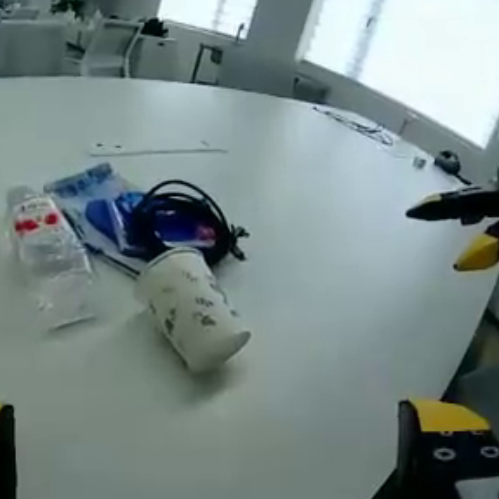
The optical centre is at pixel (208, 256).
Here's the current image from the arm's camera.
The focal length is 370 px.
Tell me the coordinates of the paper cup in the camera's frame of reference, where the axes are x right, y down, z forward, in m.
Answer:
(-0.010, 0.045, 0.266)
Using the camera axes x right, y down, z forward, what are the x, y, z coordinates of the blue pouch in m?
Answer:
(-0.130, -0.047, 0.418)
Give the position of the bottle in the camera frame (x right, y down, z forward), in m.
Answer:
(-0.128, 0.007, 0.284)
